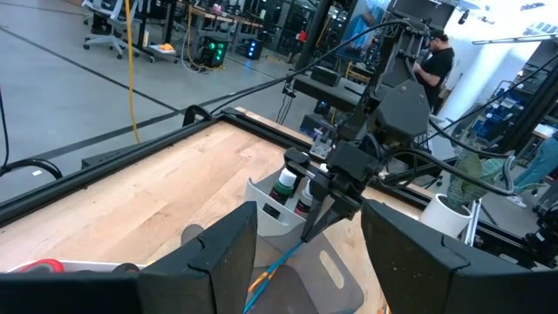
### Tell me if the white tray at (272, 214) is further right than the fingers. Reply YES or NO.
NO

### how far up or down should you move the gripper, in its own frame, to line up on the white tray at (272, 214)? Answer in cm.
down: 17.6 cm

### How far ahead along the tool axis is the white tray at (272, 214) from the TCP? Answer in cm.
29.1 cm

